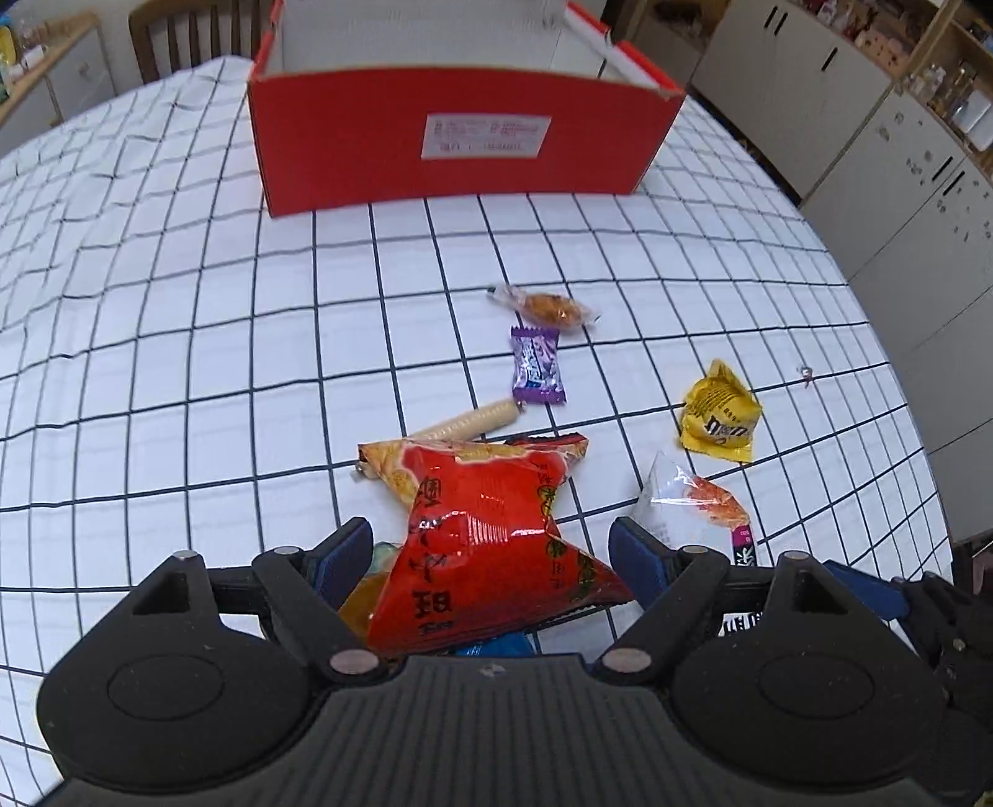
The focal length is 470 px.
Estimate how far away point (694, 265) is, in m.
0.32
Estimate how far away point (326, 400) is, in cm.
22.1
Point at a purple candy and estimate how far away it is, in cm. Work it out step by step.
Position in the image: (535, 346)
Edge pixels: (515, 366), (557, 364)
Span in the image = √((557 - 515)² + (366 - 364)²) = 42 px
Real span ≈ 2.3 cm
Distance = focal length · real span / span in the image = 470 · 2.3 / 42 = 25.7 cm
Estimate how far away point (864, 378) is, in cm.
31.8
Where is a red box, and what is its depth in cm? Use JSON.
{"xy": [532, 105], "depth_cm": 23.3}
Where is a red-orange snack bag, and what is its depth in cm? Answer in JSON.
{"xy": [484, 564], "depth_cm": 14.0}
